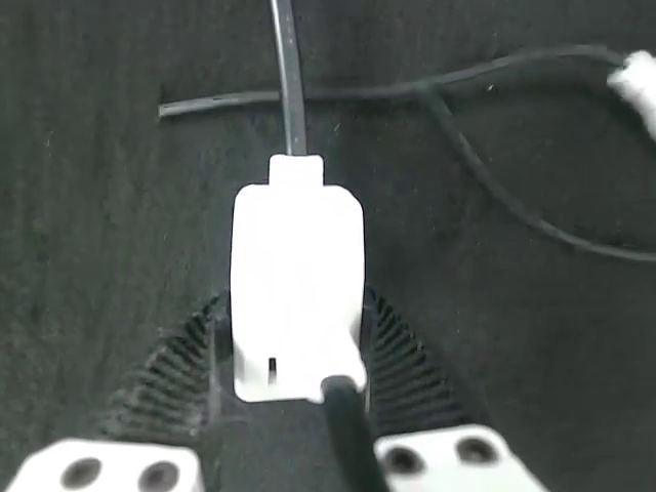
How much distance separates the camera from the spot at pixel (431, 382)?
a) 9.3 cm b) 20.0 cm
a)

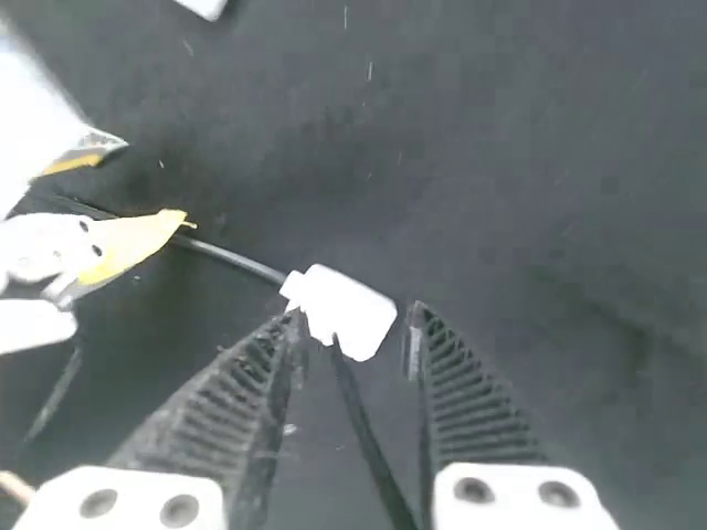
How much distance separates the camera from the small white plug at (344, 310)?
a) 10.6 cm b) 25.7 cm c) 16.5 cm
b)

